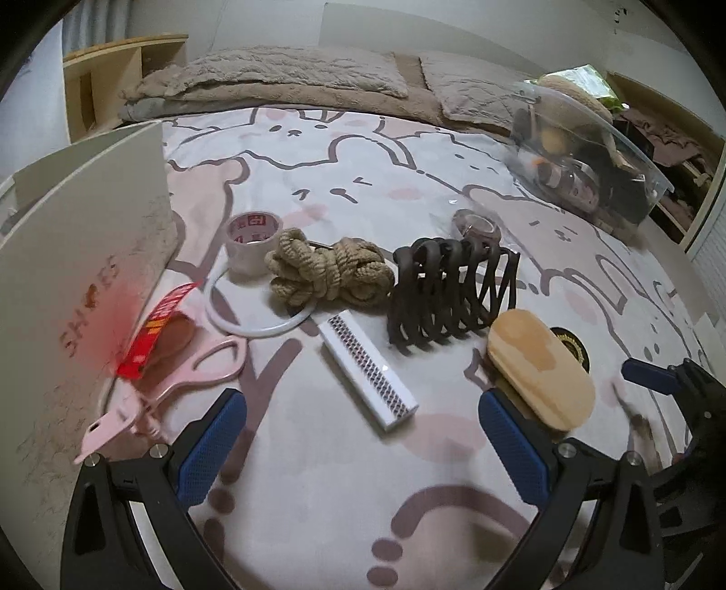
Prompt: Which sits closer to the camera, point x=517, y=511 or point x=380, y=233, in this frame?
Response: point x=517, y=511

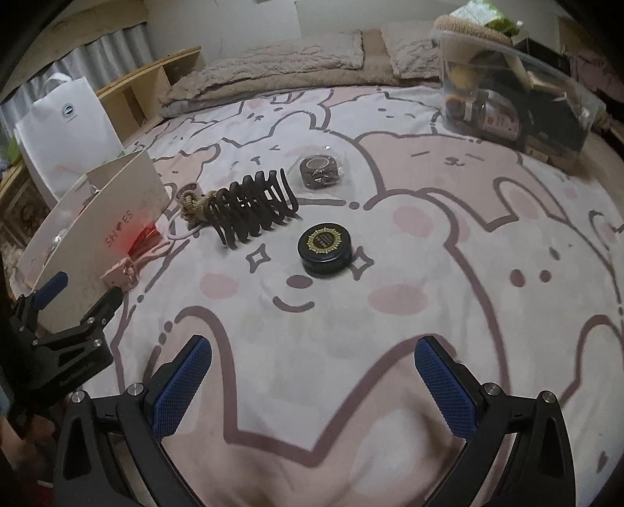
Prompt: Which sits closer to the camera, point x=312, y=360 or point x=205, y=98, in this frame?
Response: point x=312, y=360

